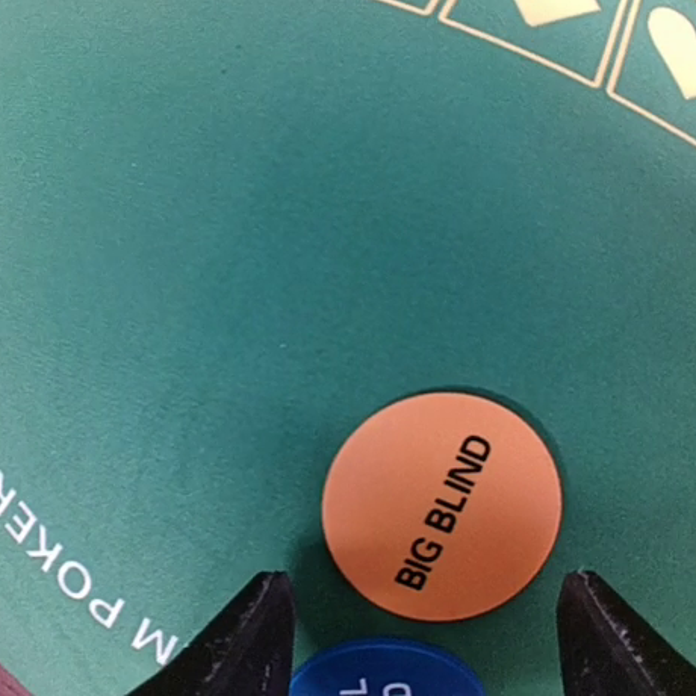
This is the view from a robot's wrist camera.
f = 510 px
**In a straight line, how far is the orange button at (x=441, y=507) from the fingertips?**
20 mm.

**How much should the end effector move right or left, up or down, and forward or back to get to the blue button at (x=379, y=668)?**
Left by 10 mm, down by 15 mm, back by 7 mm.

